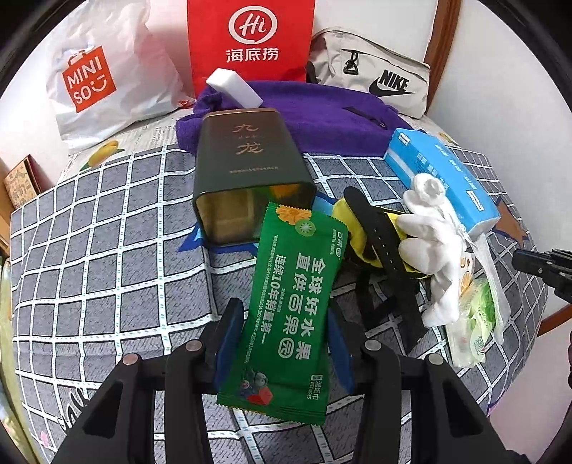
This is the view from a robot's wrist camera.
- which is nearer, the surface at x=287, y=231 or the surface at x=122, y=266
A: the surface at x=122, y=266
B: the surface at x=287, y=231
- B
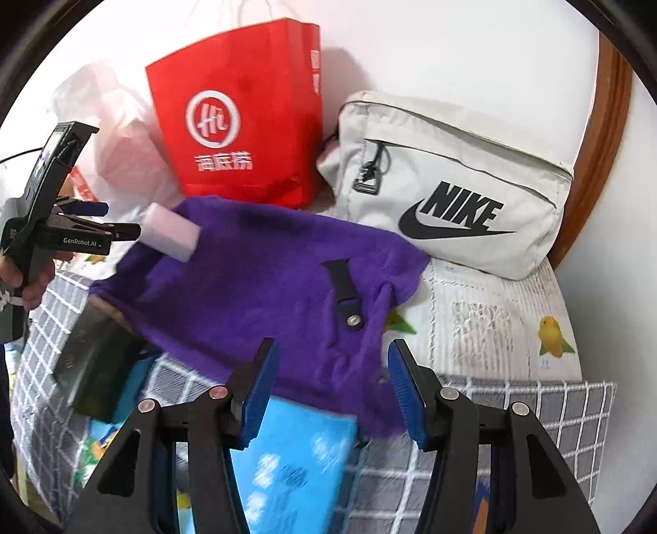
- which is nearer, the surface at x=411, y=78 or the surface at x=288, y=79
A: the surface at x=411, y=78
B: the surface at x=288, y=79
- B
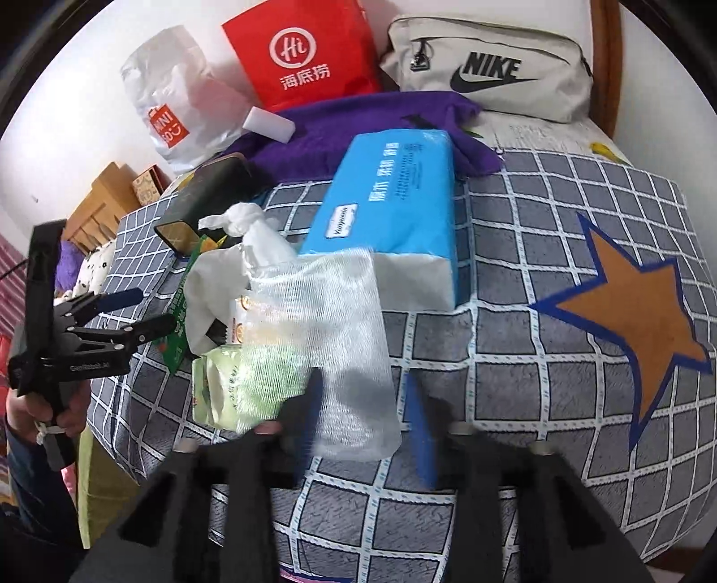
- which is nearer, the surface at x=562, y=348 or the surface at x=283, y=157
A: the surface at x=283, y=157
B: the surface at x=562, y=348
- B
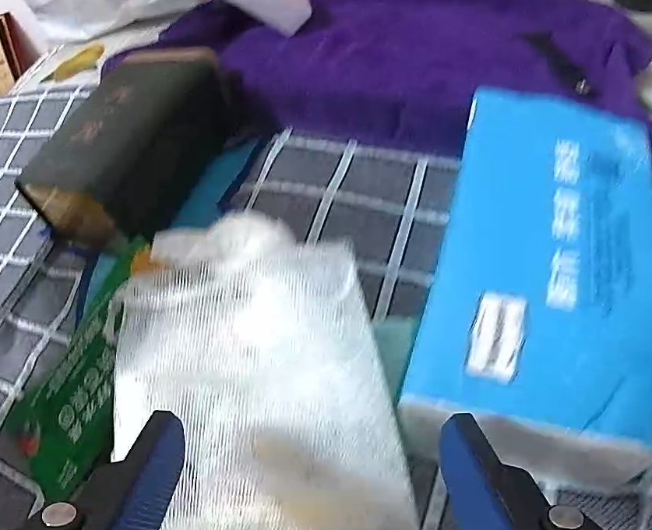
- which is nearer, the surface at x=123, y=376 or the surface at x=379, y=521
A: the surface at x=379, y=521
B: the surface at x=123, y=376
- A
